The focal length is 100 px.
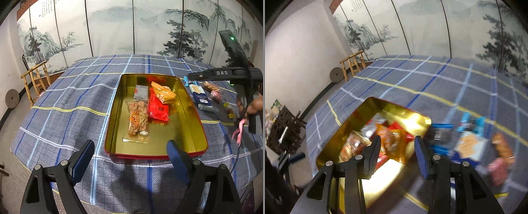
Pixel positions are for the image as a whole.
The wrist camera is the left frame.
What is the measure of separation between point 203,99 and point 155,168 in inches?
9.83

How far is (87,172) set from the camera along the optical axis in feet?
0.500

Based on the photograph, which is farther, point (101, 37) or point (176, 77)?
point (101, 37)

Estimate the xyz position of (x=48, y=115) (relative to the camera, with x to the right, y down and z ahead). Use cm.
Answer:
(-26.7, 2.2, 25.9)

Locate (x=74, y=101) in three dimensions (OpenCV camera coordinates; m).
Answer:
(-0.177, -0.018, 0.292)

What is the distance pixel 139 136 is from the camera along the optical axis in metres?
0.210

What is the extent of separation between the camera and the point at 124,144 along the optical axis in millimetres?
199

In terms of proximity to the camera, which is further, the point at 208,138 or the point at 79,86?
the point at 79,86

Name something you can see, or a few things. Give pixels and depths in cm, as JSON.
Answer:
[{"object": "orange packet", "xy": [162, 93], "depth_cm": 24.2}, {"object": "blue plaid-clothed desk", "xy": [63, 102], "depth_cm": 29.5}]

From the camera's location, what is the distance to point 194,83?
33.1 centimetres

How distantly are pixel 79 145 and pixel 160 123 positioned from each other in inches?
7.29

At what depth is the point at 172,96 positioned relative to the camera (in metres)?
0.238

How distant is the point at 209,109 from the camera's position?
24.8 centimetres

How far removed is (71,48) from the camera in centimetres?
104.0

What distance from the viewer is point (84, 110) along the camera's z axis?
0.246 m

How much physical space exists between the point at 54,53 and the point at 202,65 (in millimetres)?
1752

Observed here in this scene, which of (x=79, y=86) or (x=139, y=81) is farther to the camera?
(x=79, y=86)

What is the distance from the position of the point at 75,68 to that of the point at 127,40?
71.9 centimetres
